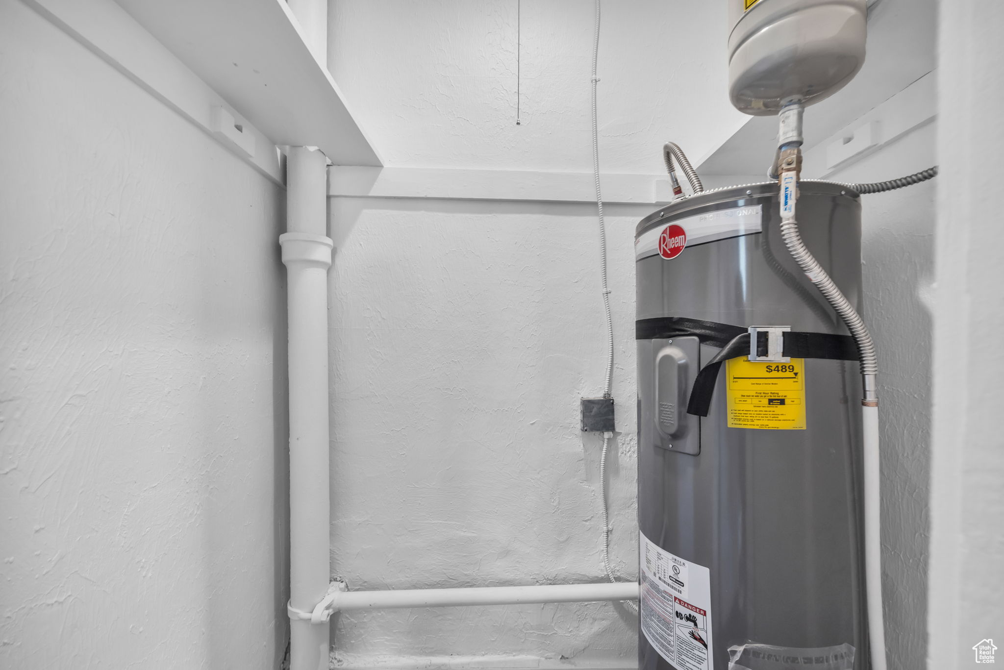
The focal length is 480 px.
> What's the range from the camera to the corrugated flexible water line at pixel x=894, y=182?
101.1 cm
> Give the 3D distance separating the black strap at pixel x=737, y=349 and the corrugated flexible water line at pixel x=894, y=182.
50.3 cm
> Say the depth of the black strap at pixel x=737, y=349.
95.7 cm
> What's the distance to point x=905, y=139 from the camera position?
115.4 cm
